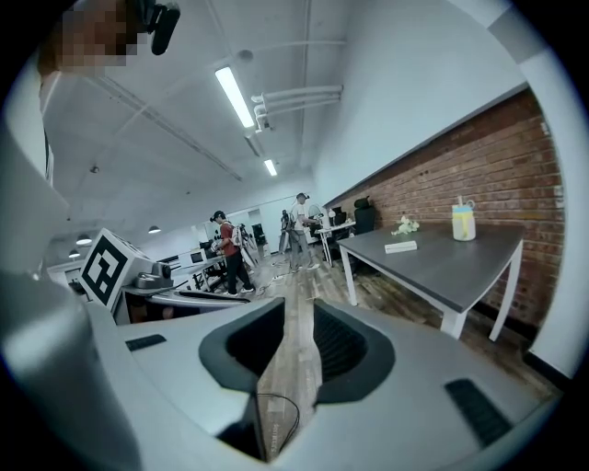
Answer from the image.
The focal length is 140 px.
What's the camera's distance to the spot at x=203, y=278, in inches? That's 108.5 inches.
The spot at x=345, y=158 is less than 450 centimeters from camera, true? yes
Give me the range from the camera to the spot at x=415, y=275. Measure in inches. I'd estimate 14.9 inches.
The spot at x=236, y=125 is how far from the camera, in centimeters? That's 230.9 centimeters.
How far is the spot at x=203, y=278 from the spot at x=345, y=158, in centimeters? They're about 383.7 centimeters apart.
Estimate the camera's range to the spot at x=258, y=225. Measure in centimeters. It's roughly 519.5 centimeters from the lens.
